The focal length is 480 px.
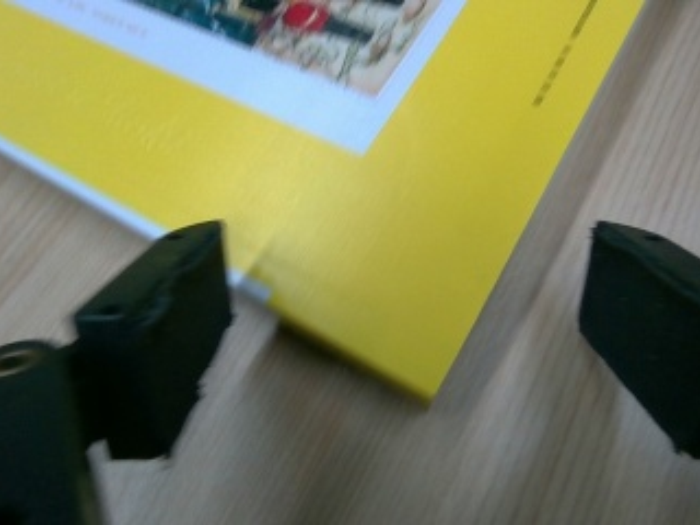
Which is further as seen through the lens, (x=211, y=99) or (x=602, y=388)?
(x=211, y=99)

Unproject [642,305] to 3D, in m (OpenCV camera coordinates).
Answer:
(0.048, 0.007, 0.075)

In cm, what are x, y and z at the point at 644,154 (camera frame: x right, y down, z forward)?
(7.5, -2.8, 11.7)

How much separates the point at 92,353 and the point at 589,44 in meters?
0.138

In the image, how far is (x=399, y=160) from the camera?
0.111m

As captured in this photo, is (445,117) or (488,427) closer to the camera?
(488,427)

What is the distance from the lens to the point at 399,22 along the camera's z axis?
138 mm

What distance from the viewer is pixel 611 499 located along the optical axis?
89 millimetres

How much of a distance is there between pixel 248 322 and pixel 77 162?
0.224 feet

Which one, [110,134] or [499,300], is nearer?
[499,300]

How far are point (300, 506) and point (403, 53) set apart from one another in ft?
0.386

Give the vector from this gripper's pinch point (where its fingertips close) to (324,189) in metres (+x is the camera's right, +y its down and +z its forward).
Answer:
(-0.021, -0.019, 0.000)

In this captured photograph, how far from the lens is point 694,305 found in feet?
0.213

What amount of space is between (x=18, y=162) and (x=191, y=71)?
5.6 cm

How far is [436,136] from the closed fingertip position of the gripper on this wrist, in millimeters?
32

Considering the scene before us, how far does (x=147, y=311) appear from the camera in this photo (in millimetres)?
68

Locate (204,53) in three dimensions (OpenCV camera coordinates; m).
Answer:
(-0.043, -0.062, 0.142)

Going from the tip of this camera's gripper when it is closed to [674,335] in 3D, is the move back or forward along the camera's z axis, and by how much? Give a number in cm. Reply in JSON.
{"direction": "back", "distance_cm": 4.2}

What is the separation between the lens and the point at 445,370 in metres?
0.099

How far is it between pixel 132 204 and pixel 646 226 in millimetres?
125

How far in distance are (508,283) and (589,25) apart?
80mm

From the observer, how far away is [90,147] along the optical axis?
13.4cm

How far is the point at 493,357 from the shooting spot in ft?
0.335

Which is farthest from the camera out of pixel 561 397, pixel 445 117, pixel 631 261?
pixel 445 117

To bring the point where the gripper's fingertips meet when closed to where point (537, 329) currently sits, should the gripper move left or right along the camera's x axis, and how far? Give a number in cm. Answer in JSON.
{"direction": "right", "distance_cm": 2.6}

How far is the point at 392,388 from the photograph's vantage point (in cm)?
10.2

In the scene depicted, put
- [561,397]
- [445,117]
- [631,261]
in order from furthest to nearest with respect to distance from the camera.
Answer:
[445,117]
[561,397]
[631,261]
